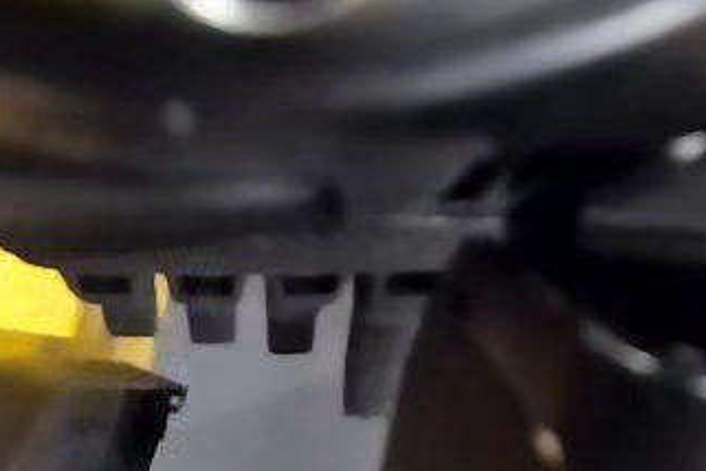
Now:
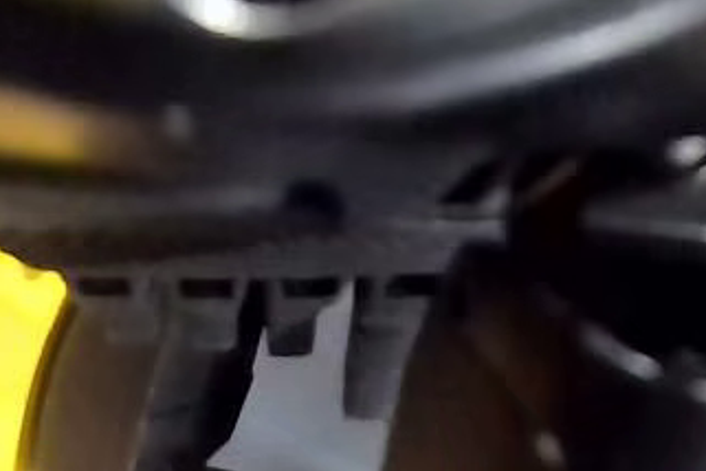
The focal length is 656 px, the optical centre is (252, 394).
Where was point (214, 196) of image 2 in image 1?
on the gripper
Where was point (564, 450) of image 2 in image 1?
on the gripper
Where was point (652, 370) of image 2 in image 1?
on the gripper
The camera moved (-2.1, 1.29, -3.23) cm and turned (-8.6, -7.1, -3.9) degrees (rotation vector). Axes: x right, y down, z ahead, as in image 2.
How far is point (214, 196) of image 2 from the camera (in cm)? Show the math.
In image 1: it moves with the camera, so can't triangulate
Depth: about 5.4 cm
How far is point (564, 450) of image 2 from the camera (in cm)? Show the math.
In image 1: it moves with the camera, so can't triangulate
Depth: about 4.2 cm
